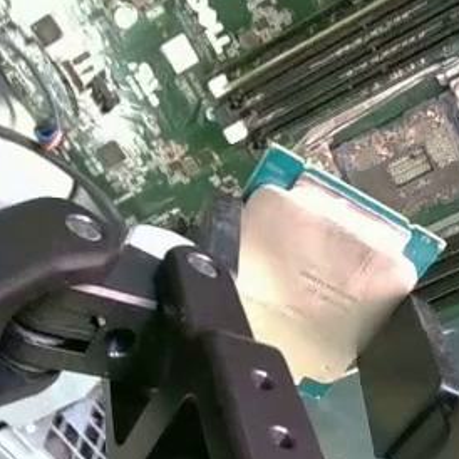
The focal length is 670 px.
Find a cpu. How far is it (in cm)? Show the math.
Position in the image: (325, 273)
Endpoints: (238, 231), (384, 318)
Size in pixels = √((384 − 238)² + (318 − 231)²) = 170 px
True size ≈ 3.8 cm
Depth = focal length × true size / size in pixels = 670 × 3.8 / 170 = 15.0 cm
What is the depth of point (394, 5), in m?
0.277
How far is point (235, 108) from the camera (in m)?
0.291
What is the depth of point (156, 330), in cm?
10.6
